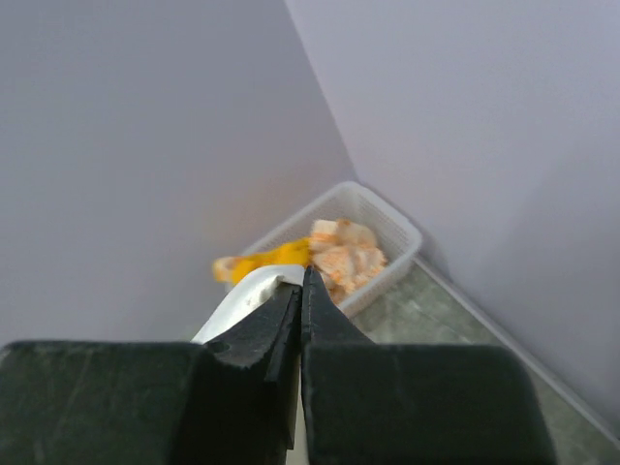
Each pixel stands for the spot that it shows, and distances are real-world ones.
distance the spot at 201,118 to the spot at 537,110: 0.508 m
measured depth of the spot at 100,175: 0.618 m
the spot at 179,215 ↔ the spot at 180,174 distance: 0.084 m
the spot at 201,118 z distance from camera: 0.640 m
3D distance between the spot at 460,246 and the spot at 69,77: 0.639 m
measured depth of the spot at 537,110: 0.311 m
